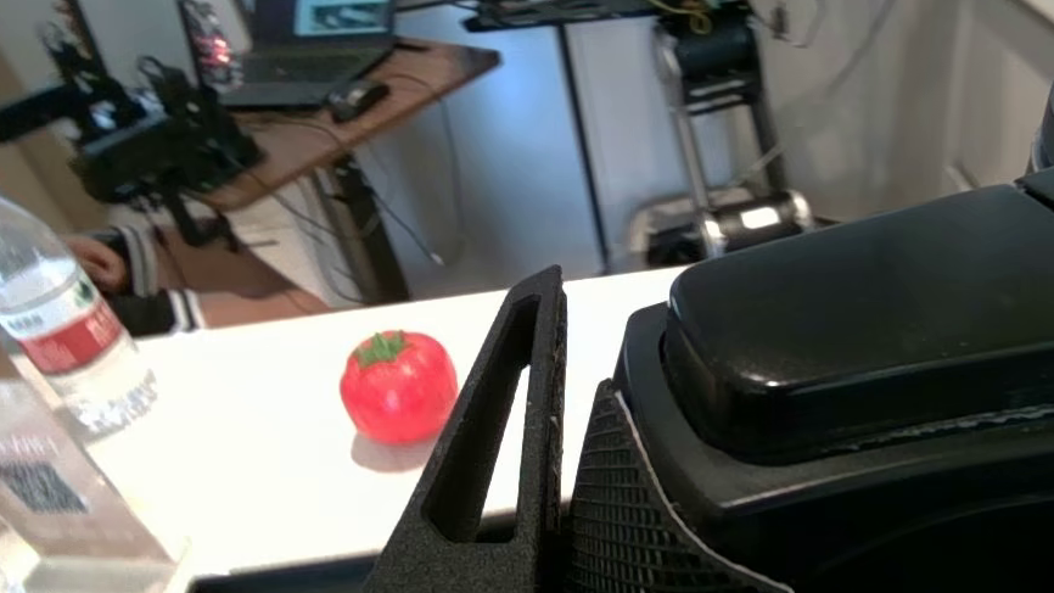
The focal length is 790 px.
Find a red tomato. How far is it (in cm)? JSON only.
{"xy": [398, 385], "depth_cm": 50.7}
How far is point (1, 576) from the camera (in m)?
0.467
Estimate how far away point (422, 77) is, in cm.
127.5
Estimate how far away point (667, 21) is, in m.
1.332
